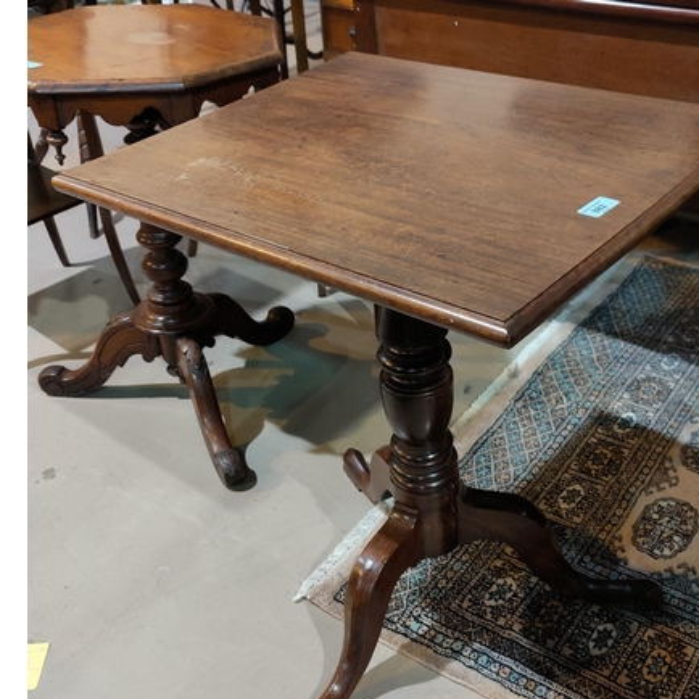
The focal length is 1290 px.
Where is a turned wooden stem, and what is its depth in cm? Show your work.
Position in the image: (421, 424)
Endpoints: (401, 314), (437, 553)
Size in the image = √((437 − 401)² + (553 − 314)²) = 242 px
True size ≈ 34.0 cm
Depth = focal length × true size / size in the image = 1290 × 34.0 / 242 = 181.2 cm
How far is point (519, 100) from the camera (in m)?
1.970
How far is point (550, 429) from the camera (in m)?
2.450
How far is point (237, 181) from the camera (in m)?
1.758
